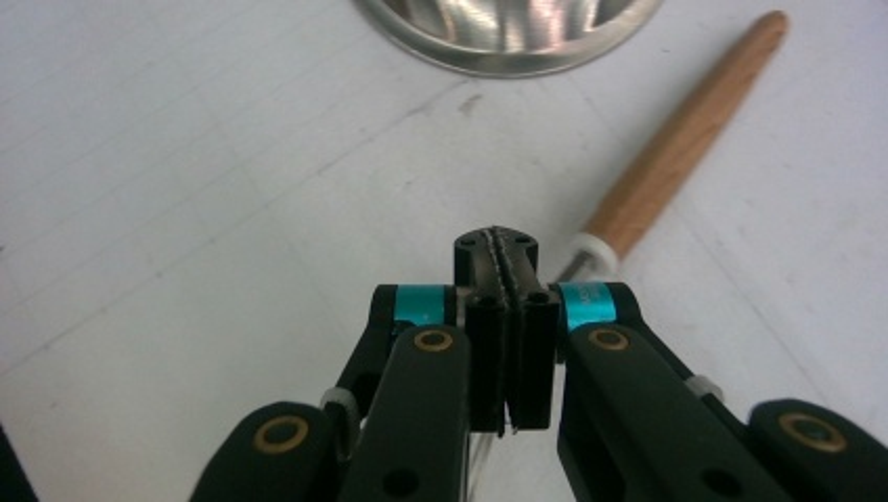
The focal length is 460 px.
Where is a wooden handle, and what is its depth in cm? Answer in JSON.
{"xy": [681, 147], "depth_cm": 15.7}
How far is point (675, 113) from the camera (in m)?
0.165
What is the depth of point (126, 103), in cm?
18.3
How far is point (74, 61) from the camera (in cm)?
18.7
